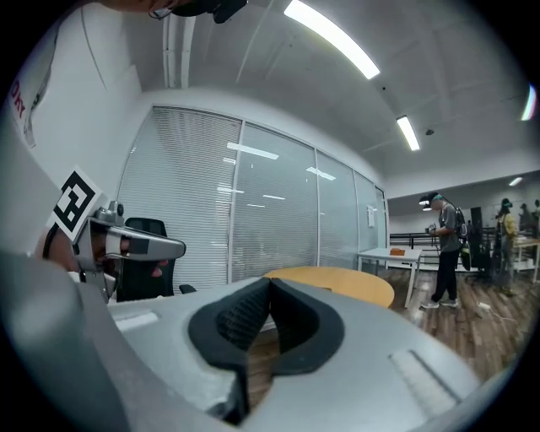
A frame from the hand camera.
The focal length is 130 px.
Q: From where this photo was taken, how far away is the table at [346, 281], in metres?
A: 0.86
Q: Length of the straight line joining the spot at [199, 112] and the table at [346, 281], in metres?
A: 2.23
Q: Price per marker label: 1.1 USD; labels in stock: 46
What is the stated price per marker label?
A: The stated price per marker label is 1.1 USD.
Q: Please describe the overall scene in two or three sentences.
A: The scene is a bright indoor room with a wood-look floor, ceiling lights and a row of glass partitions, some with blinds behind them. A gripper with black fingers fills the foreground, and another gripper-like device bearing a black-and-white square marker is visible on the left. A round wooden table stands beyond the gripper, and a person in dark clothing stands near a white table on the right.
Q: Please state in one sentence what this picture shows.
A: The picture shows a fisheye view over a gripper in an indoor workspace with glass partitions, tables and a person standing in the background.
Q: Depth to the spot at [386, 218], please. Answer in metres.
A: 3.14
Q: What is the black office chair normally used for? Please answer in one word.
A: Sitting
